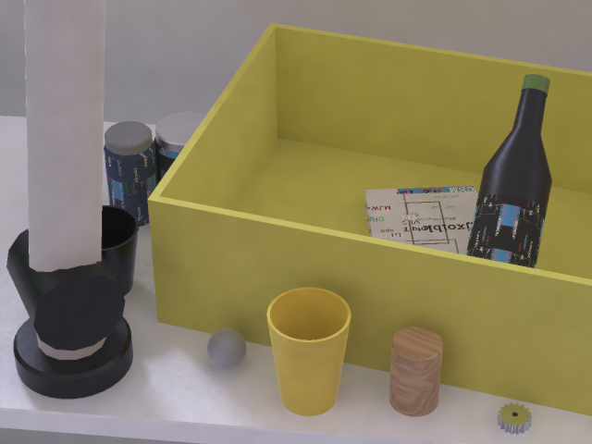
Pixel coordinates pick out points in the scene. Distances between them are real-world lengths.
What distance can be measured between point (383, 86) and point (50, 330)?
574 mm

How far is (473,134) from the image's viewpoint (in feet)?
5.78

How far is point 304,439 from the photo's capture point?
1.44 metres

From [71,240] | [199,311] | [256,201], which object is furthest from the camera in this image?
[256,201]

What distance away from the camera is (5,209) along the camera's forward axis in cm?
174.1

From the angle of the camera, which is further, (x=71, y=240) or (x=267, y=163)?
(x=267, y=163)

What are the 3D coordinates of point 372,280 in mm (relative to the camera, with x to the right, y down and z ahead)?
(78, 60, 1434)

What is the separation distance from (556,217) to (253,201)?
374 mm

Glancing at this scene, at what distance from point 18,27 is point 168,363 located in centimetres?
69.2

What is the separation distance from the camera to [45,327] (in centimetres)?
140.7

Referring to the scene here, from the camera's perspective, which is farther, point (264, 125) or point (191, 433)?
point (264, 125)

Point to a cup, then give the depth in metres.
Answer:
(308,360), 1.389 metres

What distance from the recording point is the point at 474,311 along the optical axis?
1.42 meters

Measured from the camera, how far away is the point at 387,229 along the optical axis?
5.471ft

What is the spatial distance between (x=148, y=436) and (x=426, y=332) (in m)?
0.31

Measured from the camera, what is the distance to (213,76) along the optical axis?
200.5 centimetres

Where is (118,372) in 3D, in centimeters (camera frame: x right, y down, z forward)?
(-18.7, 15.9, 148.0)

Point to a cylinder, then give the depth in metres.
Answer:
(415, 371), 1.408 metres

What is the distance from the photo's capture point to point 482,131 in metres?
1.75
